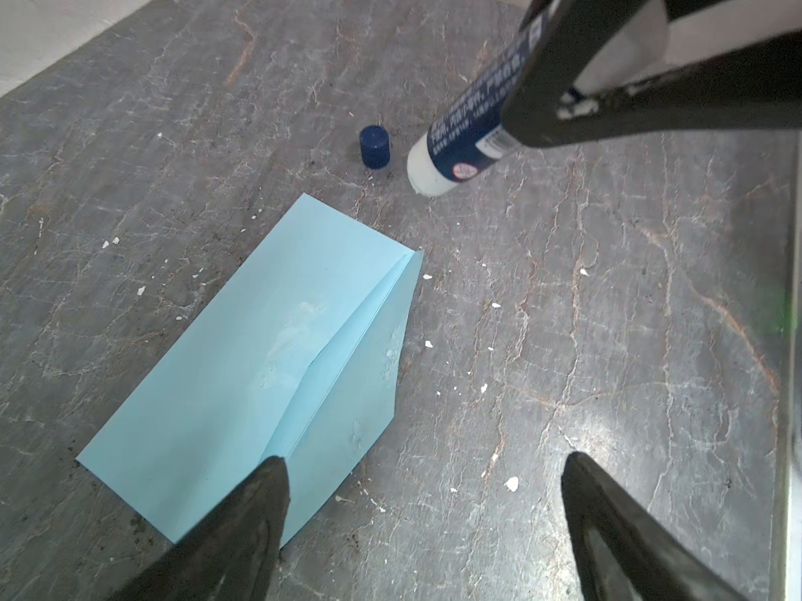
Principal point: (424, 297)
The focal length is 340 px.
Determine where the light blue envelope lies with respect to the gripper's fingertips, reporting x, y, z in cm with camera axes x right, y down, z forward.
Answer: (-10.1, 0.8, 13.1)
